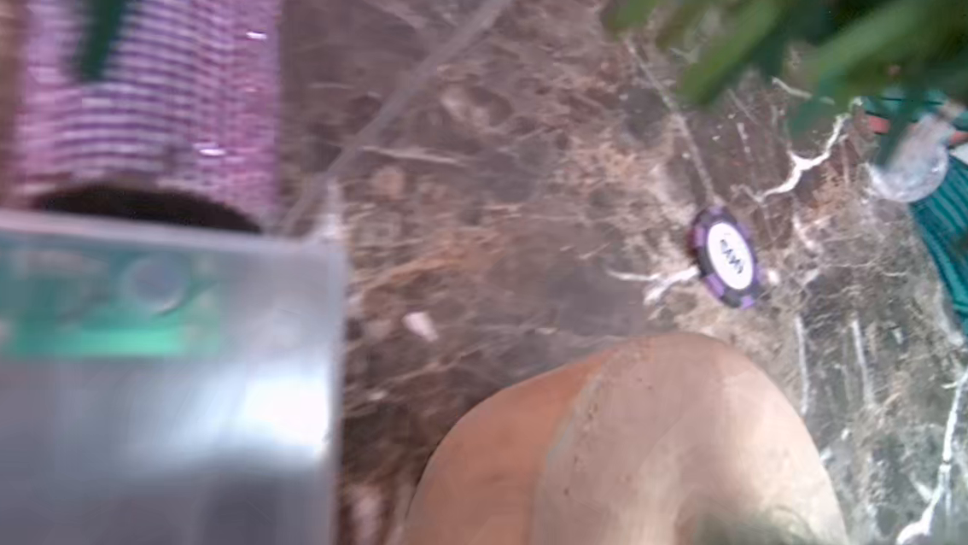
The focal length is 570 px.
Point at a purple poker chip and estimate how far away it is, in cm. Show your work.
Pixel: (724, 251)
Endpoints: (709, 209), (742, 306)
Size in the image = sqrt((742 - 709)^2 + (306 - 209)^2) = 102 px
Real size: about 3.9 cm
Depth = focal length * real size / size in the image = 570 * 3.9 / 102 = 21.8 cm
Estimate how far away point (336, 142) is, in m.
0.142
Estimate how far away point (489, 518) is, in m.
0.090
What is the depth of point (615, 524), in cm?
9.0
